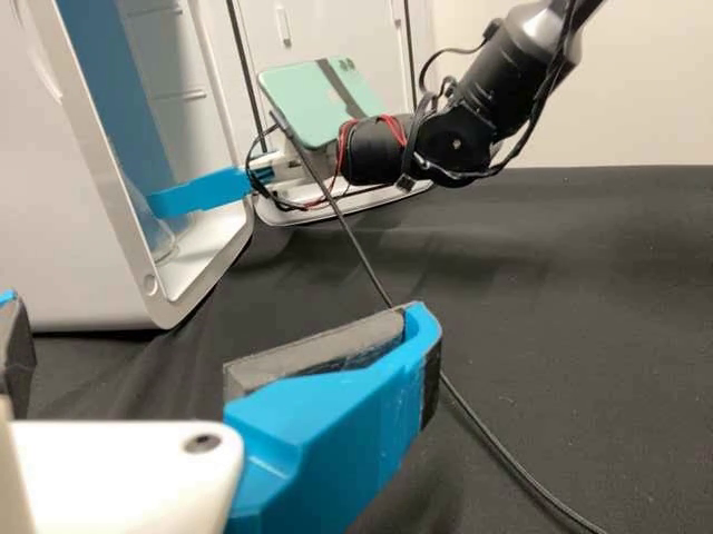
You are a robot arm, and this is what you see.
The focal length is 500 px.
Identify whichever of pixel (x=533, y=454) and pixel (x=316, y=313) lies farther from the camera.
pixel (x=316, y=313)
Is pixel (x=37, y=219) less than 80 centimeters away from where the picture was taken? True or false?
true
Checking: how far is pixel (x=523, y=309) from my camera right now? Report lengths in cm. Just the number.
39.1
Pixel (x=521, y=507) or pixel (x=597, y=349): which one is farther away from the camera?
pixel (x=597, y=349)
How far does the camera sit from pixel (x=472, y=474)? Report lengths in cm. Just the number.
26.6
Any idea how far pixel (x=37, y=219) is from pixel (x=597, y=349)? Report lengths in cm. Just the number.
41.8
